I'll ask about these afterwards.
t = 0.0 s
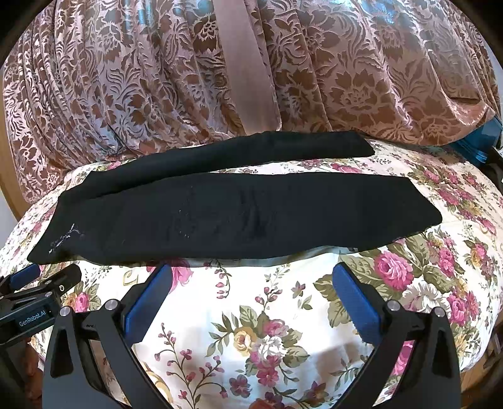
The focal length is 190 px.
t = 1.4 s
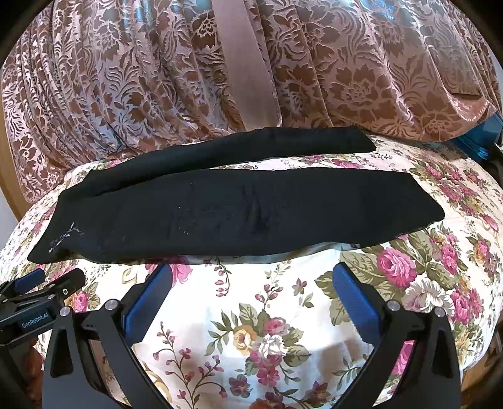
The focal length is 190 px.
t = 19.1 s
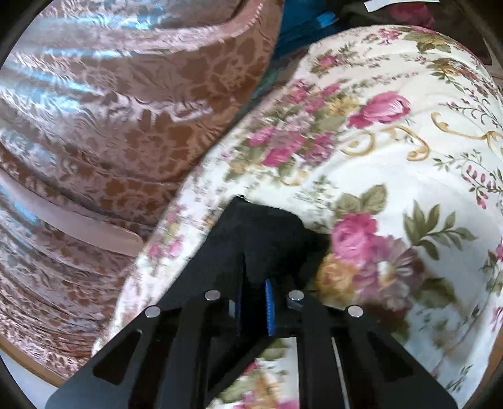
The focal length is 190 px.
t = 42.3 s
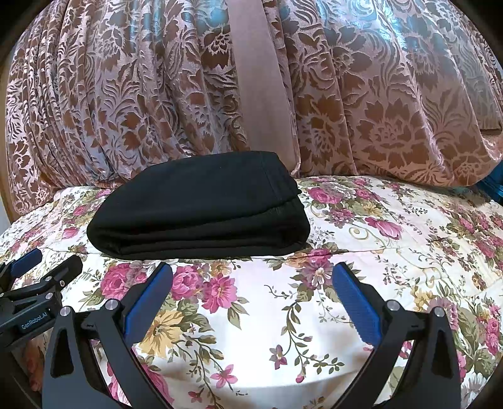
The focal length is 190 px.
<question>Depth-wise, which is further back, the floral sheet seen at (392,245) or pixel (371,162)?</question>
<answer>It would be pixel (371,162).</answer>
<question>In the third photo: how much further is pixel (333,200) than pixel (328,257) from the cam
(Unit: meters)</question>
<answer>Something like 0.022 metres.</answer>
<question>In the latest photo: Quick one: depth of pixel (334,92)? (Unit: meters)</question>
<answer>0.333 metres from the camera.</answer>
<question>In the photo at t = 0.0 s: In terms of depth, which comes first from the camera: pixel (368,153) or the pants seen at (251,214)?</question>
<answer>It looks like the pants seen at (251,214) is nearer.</answer>
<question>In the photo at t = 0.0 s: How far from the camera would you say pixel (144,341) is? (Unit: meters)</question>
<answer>Its depth is about 0.126 metres.</answer>
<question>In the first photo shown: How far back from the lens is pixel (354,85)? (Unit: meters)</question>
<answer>It's roughly 0.379 metres from the lens.</answer>
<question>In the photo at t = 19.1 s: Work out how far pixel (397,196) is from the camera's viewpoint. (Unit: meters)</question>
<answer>Roughly 0.096 metres from the viewpoint.</answer>
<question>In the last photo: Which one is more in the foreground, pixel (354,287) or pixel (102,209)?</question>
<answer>Should be pixel (354,287).</answer>
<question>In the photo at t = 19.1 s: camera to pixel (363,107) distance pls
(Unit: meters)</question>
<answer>0.159 metres or so.</answer>
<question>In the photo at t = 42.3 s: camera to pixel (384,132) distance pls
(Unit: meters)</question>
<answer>I'd say 0.347 metres.</answer>
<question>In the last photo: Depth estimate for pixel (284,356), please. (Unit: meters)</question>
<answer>0.111 metres or so.</answer>
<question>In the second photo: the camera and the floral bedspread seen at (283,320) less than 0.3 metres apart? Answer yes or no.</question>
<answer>Yes.</answer>
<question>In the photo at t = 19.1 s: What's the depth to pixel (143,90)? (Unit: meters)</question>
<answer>Maybe 0.305 metres.</answer>
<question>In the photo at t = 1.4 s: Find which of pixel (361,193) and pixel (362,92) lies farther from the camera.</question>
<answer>Pixel (362,92) is further.</answer>
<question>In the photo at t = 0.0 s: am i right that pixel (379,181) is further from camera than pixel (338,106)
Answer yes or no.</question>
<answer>No.</answer>
